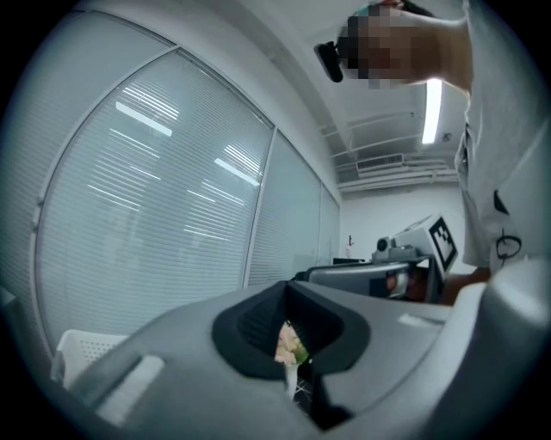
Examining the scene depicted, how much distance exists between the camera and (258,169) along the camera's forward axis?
0.95 m

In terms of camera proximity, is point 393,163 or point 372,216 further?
point 372,216

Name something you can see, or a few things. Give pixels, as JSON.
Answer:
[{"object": "flowers", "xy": [292, 345]}]

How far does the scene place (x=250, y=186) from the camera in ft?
2.87

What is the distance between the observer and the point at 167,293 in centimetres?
44.6

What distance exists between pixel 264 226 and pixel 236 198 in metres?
0.29

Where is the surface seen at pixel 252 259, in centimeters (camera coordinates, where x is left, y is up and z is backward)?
(17.5, -27.1, -84.1)

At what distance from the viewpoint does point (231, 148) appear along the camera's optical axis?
2.522 feet

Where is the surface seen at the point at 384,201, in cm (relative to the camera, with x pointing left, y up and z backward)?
(-220.4, 36.6, -225.8)

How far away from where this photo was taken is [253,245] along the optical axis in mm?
850

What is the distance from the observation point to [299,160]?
1433 millimetres

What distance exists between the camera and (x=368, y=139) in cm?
197.3

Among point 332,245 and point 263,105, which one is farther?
point 332,245

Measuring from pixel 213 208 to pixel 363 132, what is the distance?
274.4 centimetres

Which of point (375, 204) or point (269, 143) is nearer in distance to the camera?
point (269, 143)

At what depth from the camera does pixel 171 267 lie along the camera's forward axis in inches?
19.07

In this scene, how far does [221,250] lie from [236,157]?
604mm

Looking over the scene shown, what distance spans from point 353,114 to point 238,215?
2.38 metres
